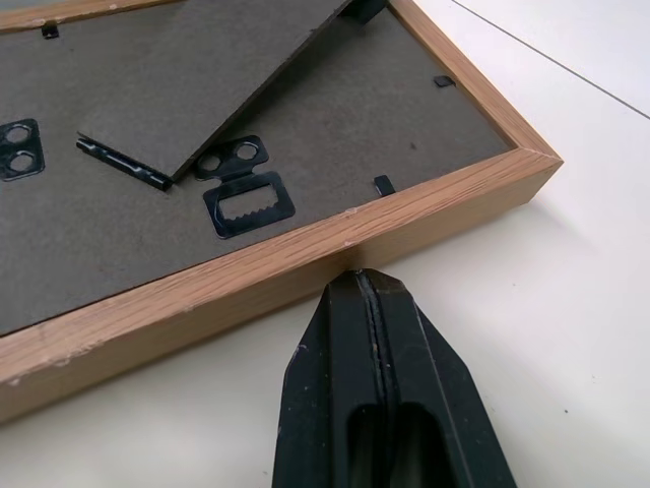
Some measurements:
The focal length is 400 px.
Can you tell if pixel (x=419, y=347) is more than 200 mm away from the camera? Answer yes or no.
No
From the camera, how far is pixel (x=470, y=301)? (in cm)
11.8 cm
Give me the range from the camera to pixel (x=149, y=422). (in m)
0.092 m
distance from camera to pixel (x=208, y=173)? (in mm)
104 mm
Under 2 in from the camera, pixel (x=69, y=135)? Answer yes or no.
No
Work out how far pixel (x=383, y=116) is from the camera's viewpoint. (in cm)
11.7 cm
